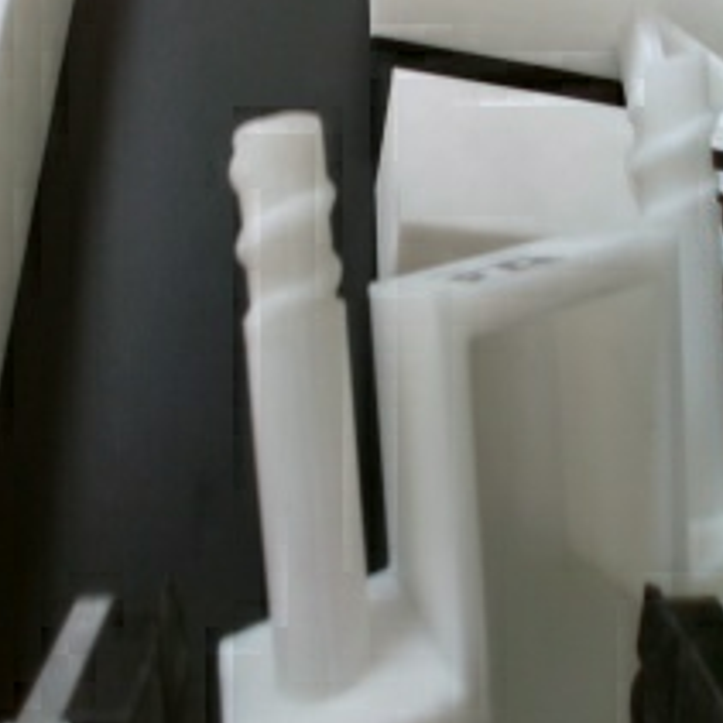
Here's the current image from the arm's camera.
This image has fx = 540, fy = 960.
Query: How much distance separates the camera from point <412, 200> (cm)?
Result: 13.9 cm.
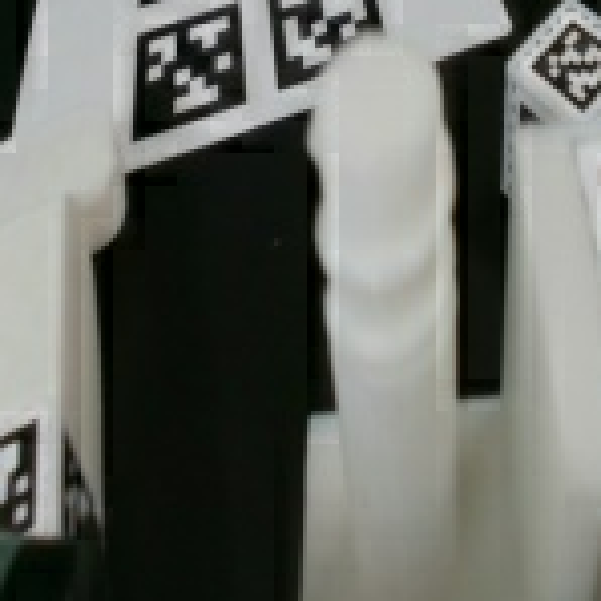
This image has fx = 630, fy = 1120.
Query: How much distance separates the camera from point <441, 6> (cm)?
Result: 26.8 cm.
